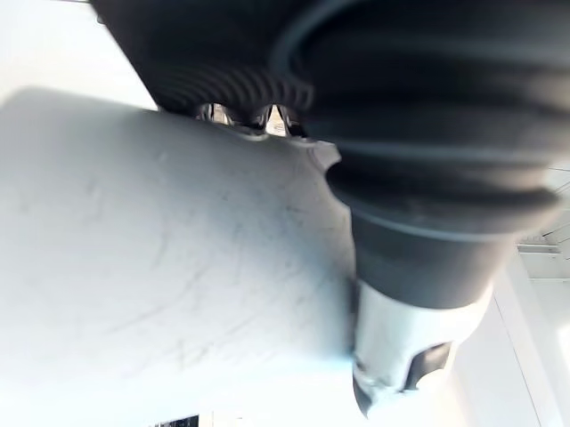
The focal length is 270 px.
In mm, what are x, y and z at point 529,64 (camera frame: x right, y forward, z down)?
(37, 42, -25)

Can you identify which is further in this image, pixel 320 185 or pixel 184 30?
pixel 320 185

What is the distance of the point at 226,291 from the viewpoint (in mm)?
69

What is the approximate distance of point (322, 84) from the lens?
5.4 cm

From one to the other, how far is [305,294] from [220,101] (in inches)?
2.34

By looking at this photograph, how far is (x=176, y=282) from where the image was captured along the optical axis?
0.212ft

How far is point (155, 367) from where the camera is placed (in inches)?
2.49

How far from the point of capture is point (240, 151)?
0.253 feet

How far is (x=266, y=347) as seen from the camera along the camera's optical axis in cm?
7.3

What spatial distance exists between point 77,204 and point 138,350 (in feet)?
0.119

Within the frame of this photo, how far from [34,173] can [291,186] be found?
0.200 feet

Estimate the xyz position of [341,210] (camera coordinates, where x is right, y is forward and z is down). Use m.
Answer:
(0.015, 0.084, -0.003)

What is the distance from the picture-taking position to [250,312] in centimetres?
7.1

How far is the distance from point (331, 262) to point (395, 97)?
0.048 metres

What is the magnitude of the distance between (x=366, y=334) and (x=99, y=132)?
89 millimetres

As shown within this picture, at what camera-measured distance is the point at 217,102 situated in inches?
2.97

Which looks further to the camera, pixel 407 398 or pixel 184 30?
pixel 407 398

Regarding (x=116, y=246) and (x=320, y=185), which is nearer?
(x=116, y=246)

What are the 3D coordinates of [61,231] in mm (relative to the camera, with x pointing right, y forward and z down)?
(-52, 60, 2)

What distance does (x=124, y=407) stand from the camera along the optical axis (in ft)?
0.208

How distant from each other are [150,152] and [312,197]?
45 mm
